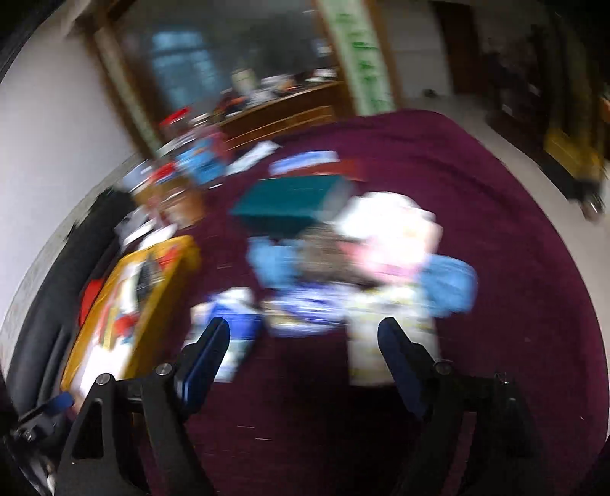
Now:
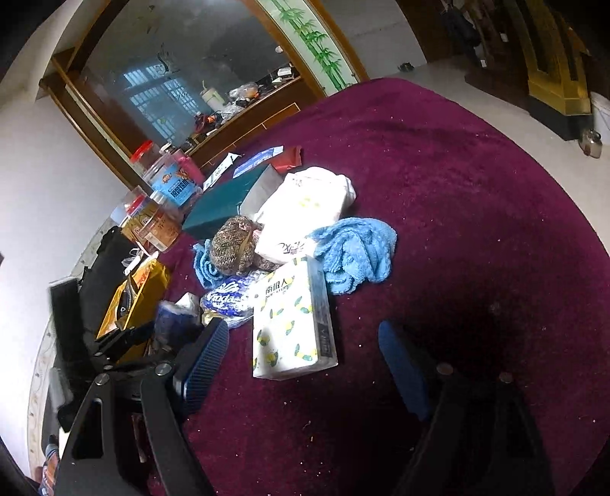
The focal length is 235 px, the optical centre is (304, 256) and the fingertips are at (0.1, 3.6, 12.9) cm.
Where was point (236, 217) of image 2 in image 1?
[321, 224]
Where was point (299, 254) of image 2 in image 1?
[403, 278]
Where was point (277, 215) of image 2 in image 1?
[372, 234]
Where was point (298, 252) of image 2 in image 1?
[400, 275]
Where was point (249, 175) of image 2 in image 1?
[317, 180]
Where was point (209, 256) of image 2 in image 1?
[293, 258]
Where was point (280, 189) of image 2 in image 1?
[360, 204]
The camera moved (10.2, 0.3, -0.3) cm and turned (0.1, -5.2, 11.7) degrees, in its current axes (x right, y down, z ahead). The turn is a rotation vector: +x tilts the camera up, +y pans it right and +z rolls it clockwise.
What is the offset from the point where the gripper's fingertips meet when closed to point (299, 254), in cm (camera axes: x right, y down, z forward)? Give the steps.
Same point in image 1: (403, 278)
Lens distortion: small
Corrected for the turn = (403, 278) rotated by (-0.1, 5.2, -11.7) degrees = (432, 256)
Disparity in x = 432 - 299 = 133 px
Pixels from centre = 432 - 304 = 128 px
Depth = (focal length * move right - pixels from centre * move ahead) / disparity = (235 * 10.2 - 128 * (-0.3)) / 133 = (2397 - (-38.4)) / 133 = 2435.4 / 133 = 18.3 cm
Right of the camera = (x - centre x) * depth / focal length = (299 - 304) * 18.3 / 235 = -0.4 cm
Down from the camera = (y - centre y) * depth / focal length = (254 - 256) * 18.3 / 235 = -0.2 cm
Offset = (right, down, depth) - fingertips = (-0.4, -0.2, 18.3) - (0.1, 3.6, 12.9) = (-0.5, -3.8, 5.4) cm
Would closing now pinch that exact spot? no
